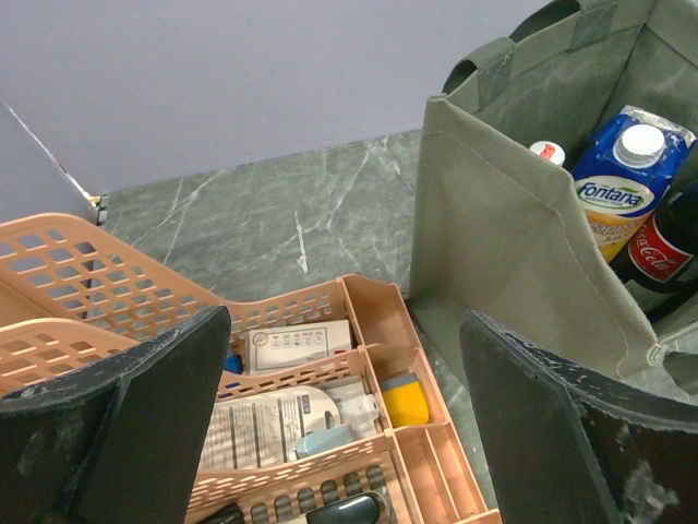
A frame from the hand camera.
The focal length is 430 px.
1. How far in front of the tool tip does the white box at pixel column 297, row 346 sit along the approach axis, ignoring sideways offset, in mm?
149 mm.
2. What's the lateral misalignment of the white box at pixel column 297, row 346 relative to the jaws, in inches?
Left: 2.3 in.
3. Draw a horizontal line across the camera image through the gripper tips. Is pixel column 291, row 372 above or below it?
Below.
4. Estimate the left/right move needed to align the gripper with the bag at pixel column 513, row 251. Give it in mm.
Right: 116 mm.
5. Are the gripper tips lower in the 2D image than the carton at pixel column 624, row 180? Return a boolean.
True.
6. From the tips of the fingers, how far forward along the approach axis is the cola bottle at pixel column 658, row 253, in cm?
16.7 cm.
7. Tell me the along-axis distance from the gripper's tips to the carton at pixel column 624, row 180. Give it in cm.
19.4 cm.
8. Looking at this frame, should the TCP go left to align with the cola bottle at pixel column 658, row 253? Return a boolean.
False
